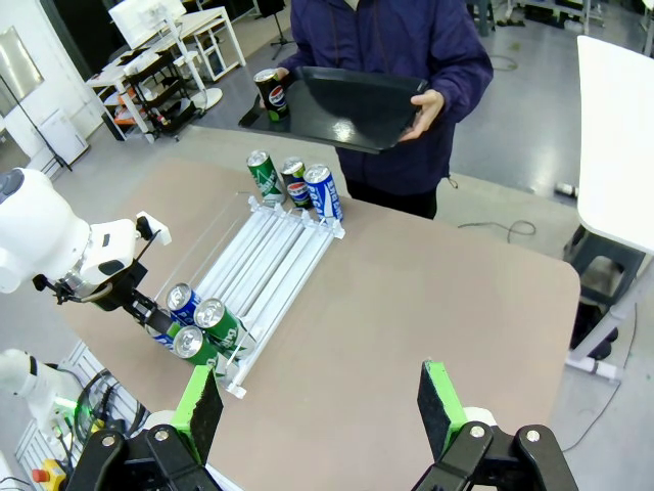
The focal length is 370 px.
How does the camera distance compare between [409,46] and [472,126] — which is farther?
[472,126]

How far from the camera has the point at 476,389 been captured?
50.1 cm

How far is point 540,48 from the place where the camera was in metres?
2.318

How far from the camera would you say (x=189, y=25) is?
2.571 metres

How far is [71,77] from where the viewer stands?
302.0cm

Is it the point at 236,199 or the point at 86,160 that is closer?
the point at 236,199

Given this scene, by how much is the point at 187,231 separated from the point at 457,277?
2.369ft

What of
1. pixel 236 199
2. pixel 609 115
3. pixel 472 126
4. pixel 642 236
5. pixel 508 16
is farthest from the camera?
pixel 508 16

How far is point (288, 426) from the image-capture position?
0.585 metres

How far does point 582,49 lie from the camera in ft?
2.652

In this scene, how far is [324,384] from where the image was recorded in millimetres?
603

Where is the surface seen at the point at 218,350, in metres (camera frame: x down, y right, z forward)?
(0.158, -0.176, 0.605)

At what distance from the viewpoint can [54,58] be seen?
2.775m

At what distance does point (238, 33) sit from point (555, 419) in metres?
4.940

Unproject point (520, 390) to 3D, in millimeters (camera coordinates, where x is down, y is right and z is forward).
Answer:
(196, 293, 471)

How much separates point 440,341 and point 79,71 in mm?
4339

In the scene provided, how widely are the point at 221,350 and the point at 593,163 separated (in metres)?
0.809

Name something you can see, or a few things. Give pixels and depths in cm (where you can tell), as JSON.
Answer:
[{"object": "person", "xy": [409, 42], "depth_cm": 57.7}, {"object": "table", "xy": [429, 297], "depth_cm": 61.7}, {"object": "black tray", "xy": [353, 101]}]
